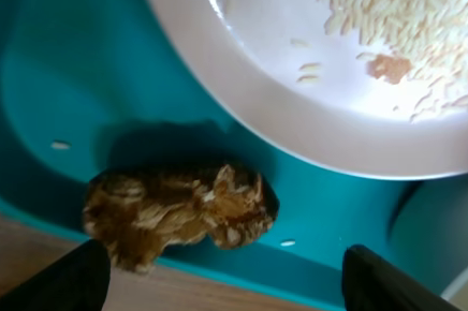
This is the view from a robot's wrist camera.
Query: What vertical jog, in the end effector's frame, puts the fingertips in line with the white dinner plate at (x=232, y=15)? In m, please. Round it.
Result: 0.06 meters up
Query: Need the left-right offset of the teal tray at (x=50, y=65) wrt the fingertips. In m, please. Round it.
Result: 0.05 meters to the left
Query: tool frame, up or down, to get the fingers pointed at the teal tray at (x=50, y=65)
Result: up
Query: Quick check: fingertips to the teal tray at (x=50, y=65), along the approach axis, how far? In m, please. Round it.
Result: ~0.04 meters
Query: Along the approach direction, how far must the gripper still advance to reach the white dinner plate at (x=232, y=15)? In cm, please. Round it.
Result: ~4 centimeters
